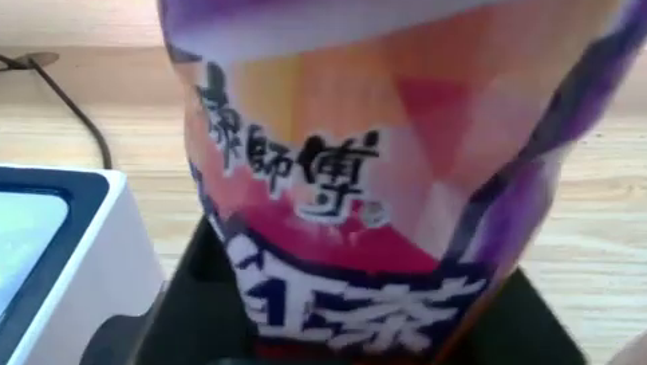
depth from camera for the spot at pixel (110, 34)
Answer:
Approx. 46.0 centimetres
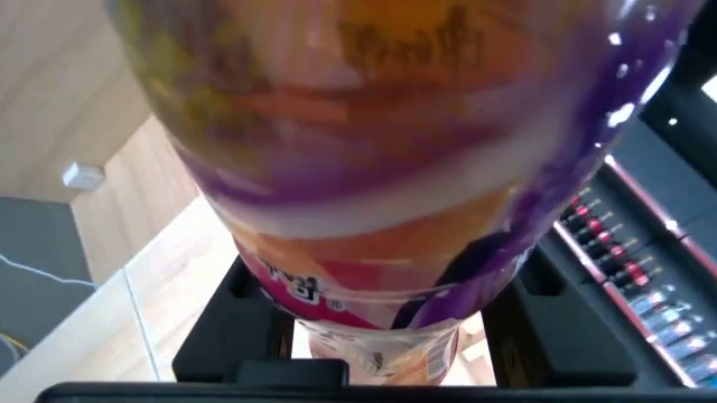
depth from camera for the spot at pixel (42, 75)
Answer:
Approx. 93.4 centimetres
